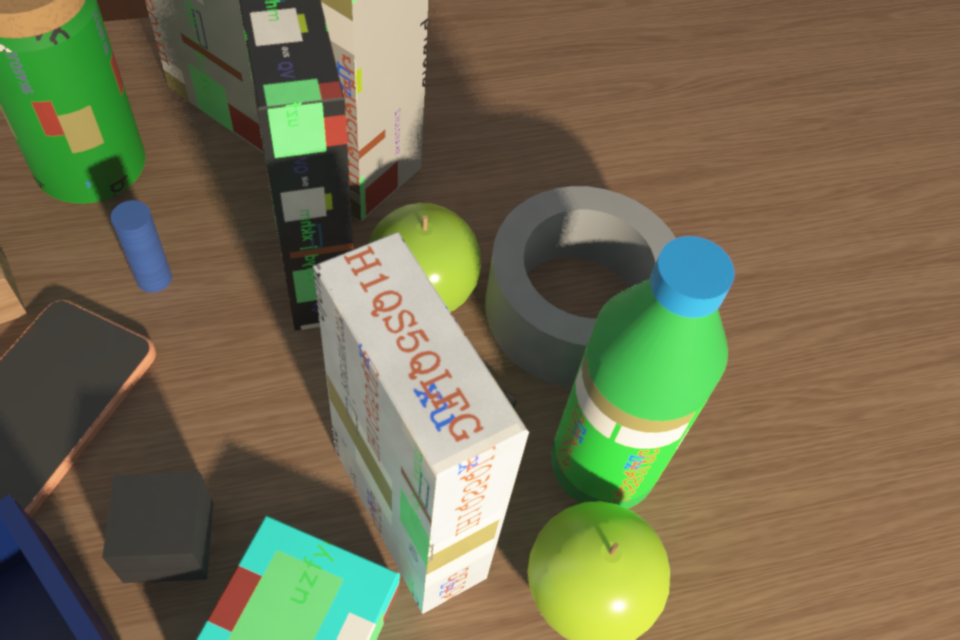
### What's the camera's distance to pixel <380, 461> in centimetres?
Pixel <380, 461> appears at a camera distance of 40.2 centimetres.

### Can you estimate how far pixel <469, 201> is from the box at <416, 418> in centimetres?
The actual distance between the box at <416, 418> and pixel <469, 201> is close to 30.1 centimetres.

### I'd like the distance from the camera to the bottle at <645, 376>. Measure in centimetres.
In this image, the depth of the bottle at <645, 376> is roughly 39.1 centimetres.

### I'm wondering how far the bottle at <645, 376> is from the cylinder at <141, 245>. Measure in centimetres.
In the real scene, the cylinder at <141, 245> and the bottle at <645, 376> are separated by 29.2 centimetres, point to point.

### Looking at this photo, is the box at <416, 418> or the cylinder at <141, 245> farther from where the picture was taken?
Of the box at <416, 418> and the cylinder at <141, 245>, the one with the larger depth is the cylinder.

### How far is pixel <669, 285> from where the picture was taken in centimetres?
The depth at pixel <669, 285> is 35.8 centimetres.

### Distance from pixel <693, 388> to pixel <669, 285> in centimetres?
Pixel <669, 285> and pixel <693, 388> sit about 5.8 centimetres from each other.

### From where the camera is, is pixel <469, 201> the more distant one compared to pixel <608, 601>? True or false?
True

